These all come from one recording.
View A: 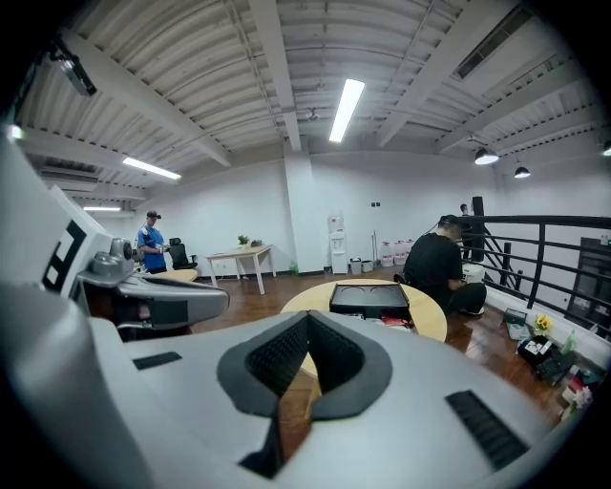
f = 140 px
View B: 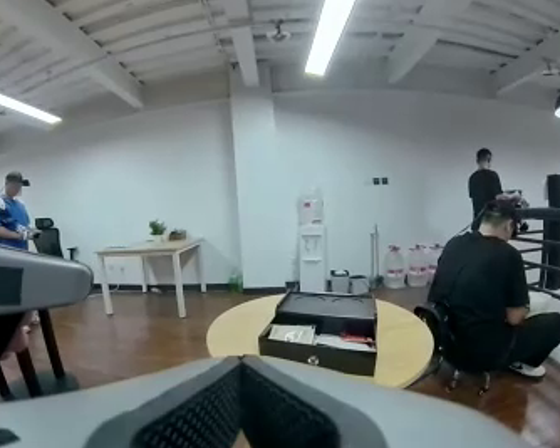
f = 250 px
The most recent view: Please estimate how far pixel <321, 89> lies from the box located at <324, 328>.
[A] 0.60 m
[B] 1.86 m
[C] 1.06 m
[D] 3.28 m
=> D
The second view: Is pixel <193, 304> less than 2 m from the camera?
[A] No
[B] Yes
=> A
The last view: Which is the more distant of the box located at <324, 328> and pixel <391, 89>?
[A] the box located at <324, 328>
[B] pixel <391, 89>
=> B
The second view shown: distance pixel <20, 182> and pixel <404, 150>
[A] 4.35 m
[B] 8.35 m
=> A
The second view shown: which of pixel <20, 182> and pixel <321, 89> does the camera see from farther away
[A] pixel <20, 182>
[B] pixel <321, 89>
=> B
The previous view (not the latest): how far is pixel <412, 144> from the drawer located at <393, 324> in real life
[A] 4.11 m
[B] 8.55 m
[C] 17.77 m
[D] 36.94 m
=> A
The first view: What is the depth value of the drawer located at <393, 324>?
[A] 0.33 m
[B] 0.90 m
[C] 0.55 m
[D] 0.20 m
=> A
